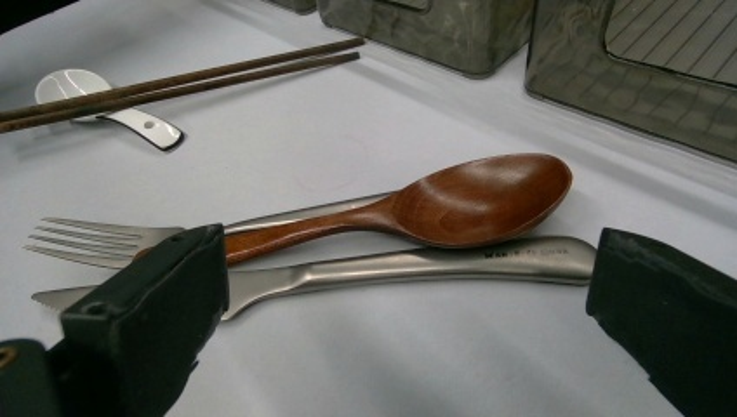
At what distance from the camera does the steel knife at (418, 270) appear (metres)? 0.140 m
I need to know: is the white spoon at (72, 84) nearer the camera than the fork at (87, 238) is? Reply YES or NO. NO
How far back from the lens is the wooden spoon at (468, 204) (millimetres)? 138 mm
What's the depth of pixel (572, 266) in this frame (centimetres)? 12.9 cm
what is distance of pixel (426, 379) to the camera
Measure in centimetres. 12.1 cm
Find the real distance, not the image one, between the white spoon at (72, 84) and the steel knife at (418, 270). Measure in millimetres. 281 mm
